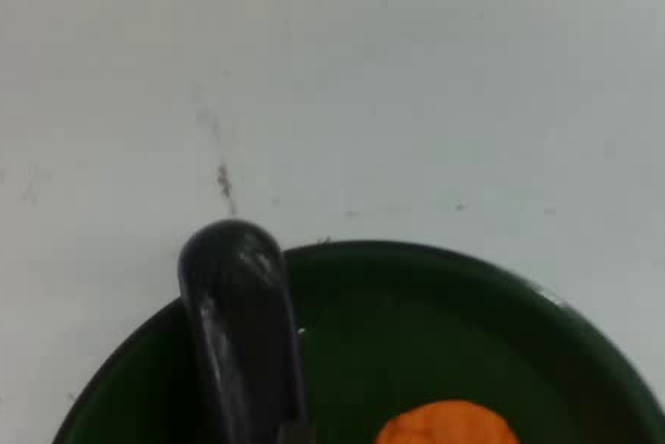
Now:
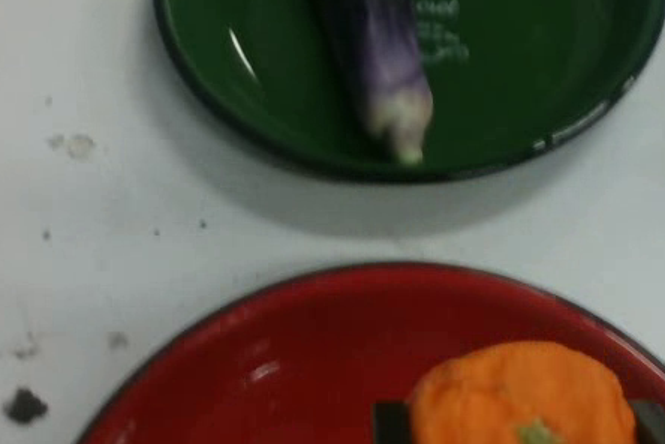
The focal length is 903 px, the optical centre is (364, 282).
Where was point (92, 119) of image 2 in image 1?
out of view
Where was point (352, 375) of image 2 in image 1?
out of view
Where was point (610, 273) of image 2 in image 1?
out of view
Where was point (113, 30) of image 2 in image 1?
out of view
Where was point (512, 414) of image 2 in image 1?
moved
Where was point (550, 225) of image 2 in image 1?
out of view
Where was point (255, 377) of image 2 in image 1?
out of view
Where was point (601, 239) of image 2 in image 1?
out of view
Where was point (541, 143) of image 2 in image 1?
out of view
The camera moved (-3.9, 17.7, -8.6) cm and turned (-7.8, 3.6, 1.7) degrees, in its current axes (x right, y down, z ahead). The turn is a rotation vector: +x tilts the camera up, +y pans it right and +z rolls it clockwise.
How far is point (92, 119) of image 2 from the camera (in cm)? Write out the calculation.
Match in image 1: out of view, so can't triangulate
Estimated depth ≈ 39.8 cm
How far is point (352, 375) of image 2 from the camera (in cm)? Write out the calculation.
Match in image 1: out of view, so can't triangulate
Estimated depth ≈ 33.9 cm
